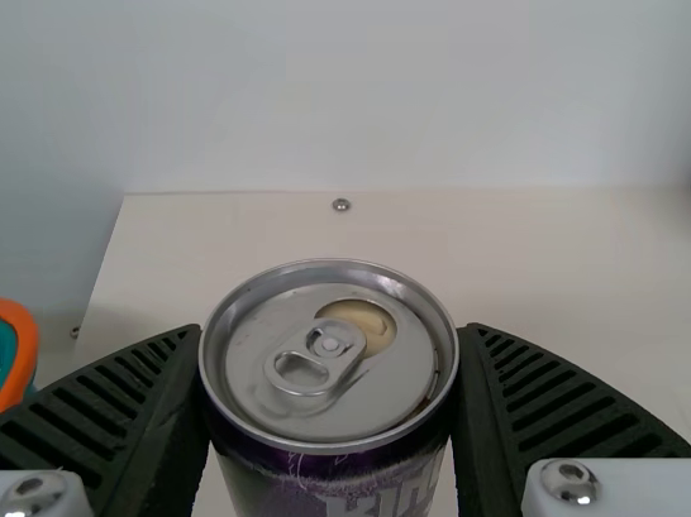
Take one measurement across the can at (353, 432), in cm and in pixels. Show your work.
True size ≈ 5.0 cm
Edge pixels: (210, 432), (447, 432)
Size in pixels = 447 - 210 = 237 px
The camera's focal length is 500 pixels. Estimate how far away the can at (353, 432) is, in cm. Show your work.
Depth = focal length × true size / size in pixels = 500 × 5.0 / 237 = 10.5 cm
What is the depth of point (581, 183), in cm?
41.7
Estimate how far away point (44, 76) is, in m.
0.309
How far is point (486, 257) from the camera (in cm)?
36.2
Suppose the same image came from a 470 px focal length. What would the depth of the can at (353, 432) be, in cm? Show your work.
Depth = focal length × true size / size in pixels = 470 × 5.0 / 237 = 9.9 cm
